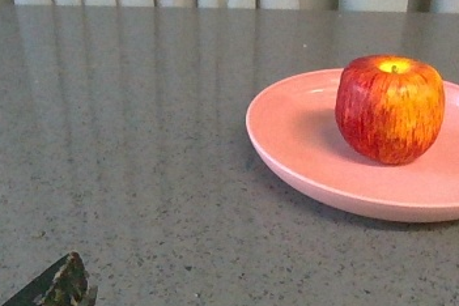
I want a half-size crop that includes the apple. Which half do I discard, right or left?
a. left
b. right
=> a. left
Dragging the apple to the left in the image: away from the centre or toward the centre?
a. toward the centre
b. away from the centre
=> a. toward the centre
